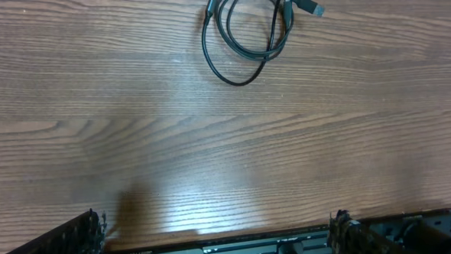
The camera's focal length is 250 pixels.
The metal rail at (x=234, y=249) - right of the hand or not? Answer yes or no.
Yes.
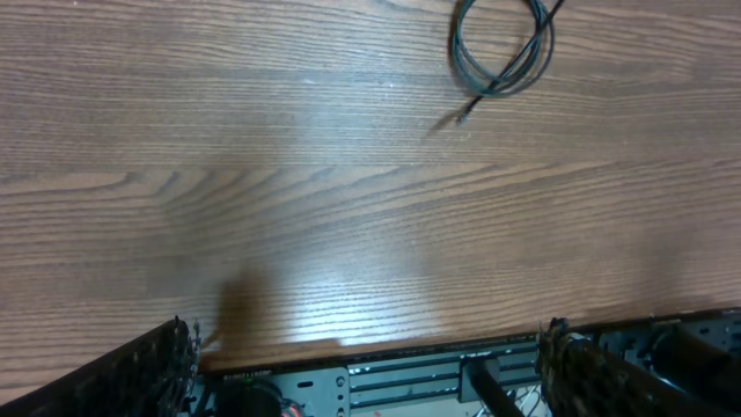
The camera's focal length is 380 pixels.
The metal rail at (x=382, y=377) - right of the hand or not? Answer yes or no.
Yes.
